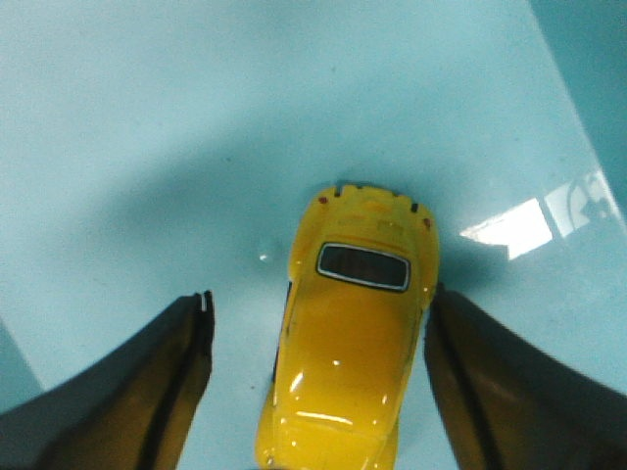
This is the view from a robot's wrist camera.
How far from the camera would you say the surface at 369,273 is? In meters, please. 0.133 m
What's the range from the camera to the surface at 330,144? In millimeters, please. 166 mm
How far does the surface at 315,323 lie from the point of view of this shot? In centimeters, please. 12.9 cm
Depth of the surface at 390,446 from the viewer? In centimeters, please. 14.0 cm
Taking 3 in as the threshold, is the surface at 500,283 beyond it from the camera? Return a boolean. True
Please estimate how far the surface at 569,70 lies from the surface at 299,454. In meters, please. 0.140 m
